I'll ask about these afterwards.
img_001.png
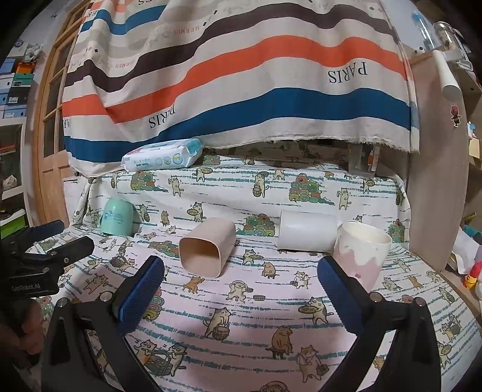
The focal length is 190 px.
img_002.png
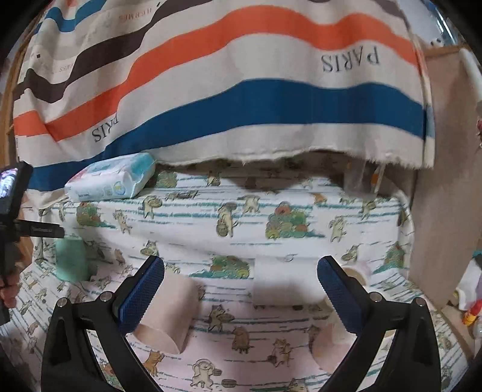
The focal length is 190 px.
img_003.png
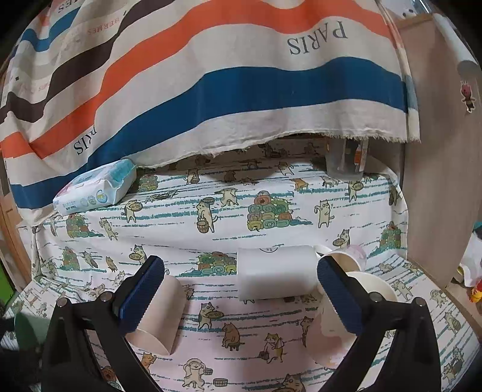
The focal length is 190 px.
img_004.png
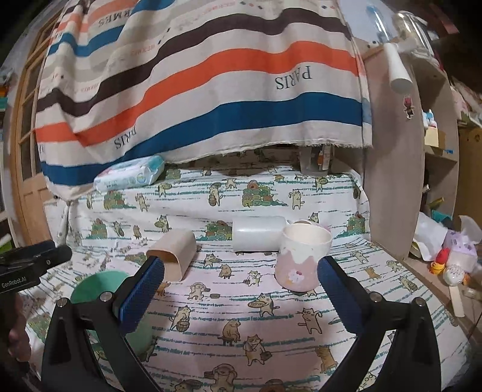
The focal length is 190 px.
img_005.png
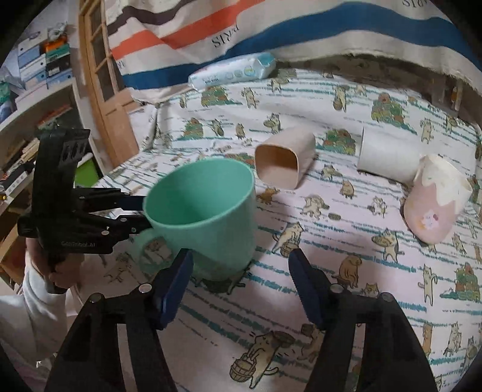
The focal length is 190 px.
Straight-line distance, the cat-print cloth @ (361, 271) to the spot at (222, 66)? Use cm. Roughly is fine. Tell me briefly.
About 46cm, straight-line.
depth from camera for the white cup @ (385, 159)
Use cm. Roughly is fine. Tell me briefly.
22cm from the camera.
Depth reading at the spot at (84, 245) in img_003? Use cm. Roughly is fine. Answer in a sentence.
I'd estimate 28cm.
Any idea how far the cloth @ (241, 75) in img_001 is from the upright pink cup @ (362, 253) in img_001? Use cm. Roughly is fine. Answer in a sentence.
It's about 42cm.
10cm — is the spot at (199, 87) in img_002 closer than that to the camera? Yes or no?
No.
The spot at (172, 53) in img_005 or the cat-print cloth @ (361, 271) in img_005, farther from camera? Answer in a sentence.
The spot at (172, 53) in img_005 sits farther back.
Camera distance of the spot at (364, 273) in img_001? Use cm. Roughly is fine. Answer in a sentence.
It's roughly 18cm from the lens.
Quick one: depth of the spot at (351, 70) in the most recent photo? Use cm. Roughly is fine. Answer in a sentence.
It's about 31cm away.
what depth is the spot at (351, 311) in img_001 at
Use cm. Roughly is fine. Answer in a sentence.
The camera is 6cm from the spot at (351, 311) in img_001.
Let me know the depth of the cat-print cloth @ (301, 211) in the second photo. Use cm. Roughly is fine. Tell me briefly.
Looks like 28cm.
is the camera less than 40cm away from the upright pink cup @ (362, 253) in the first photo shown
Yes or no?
Yes.
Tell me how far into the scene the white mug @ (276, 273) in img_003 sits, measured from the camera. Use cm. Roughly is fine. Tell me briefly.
Roughly 22cm from the viewpoint.
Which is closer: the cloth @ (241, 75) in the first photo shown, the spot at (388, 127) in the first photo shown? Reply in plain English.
Looks like the spot at (388, 127) in the first photo shown.
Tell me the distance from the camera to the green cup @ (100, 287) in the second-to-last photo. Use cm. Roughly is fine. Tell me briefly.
17cm, roughly.
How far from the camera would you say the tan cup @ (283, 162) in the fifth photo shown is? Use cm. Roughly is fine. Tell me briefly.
Somewhere near 30cm.
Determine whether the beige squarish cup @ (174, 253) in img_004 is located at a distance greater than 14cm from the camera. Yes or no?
Yes.
